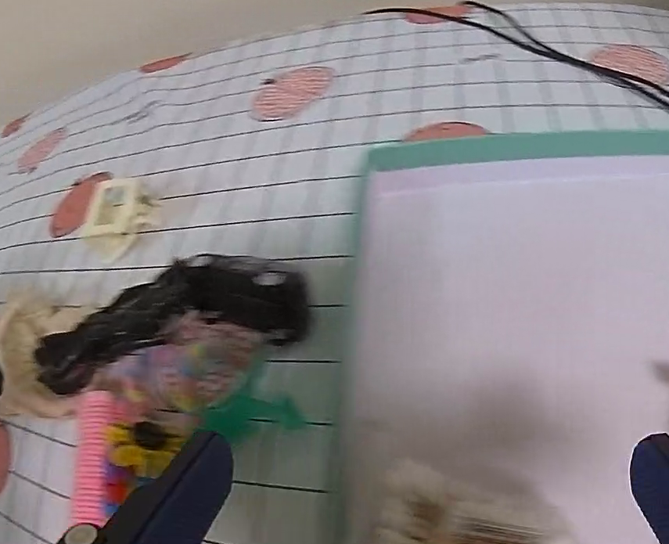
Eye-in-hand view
Question: Depth of the spot at pixel (x=598, y=135) from the viewer? Answer in a sentence.
Answer: The estimated depth of the spot at pixel (x=598, y=135) from the camera is 206 mm.

Question: distance camera the spot at pixel (x=138, y=330)
Answer in a sentence.
Answer: The depth of the spot at pixel (x=138, y=330) is 223 mm.

Question: Work out how far the spot at pixel (x=534, y=426) is from the camera's viewpoint. Answer in a sentence.
Answer: The distance from the camera to the spot at pixel (x=534, y=426) is 165 mm.

Question: Does the spot at pixel (x=603, y=79) fall at a range of less than 500 mm from the camera?
Answer: Yes.

Question: Work out how far the spot at pixel (x=490, y=462) is from the spot at pixel (x=138, y=330). Answer in a sentence.
Answer: The distance separating the spot at pixel (x=490, y=462) and the spot at pixel (x=138, y=330) is roughly 171 mm.

Question: Of the spot at pixel (x=490, y=462) and the spot at pixel (x=215, y=492), which sits deeper in the scene? Answer in a sentence.
Answer: For the spot at pixel (x=490, y=462) versus the spot at pixel (x=215, y=492), the deeper object is the spot at pixel (x=490, y=462).

Question: Say the depth of the spot at pixel (x=422, y=390). Answer in a sentence.
Answer: The range from the camera to the spot at pixel (x=422, y=390) is 188 mm.

